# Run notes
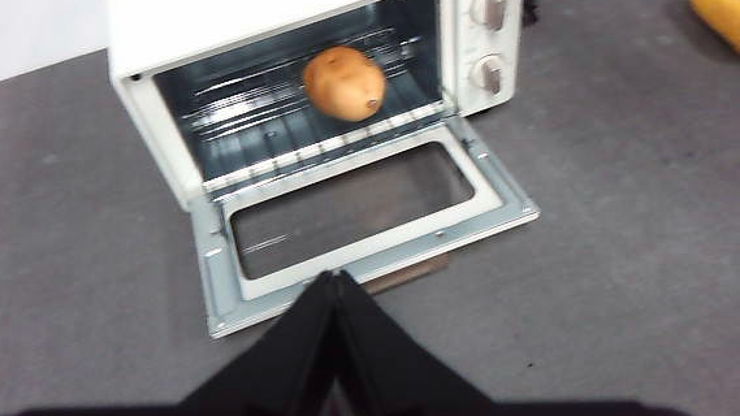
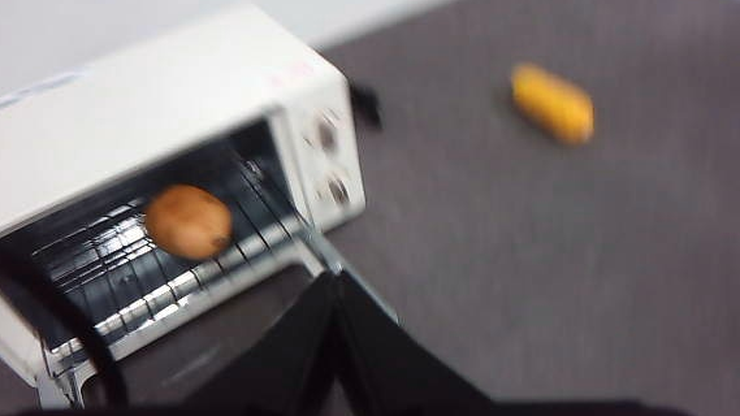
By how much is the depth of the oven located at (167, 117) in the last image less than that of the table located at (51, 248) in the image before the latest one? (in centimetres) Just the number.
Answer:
12.4
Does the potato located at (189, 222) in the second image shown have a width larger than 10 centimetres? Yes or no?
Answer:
No.
